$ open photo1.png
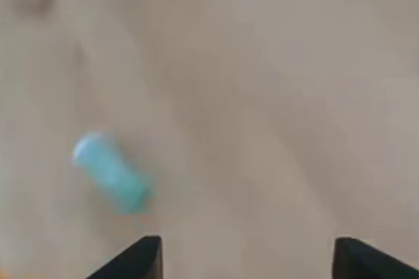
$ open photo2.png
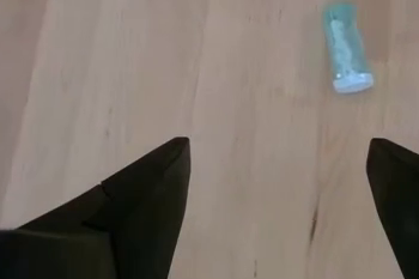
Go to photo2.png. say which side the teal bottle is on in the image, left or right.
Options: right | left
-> right
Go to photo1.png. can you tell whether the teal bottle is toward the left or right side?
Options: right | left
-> left
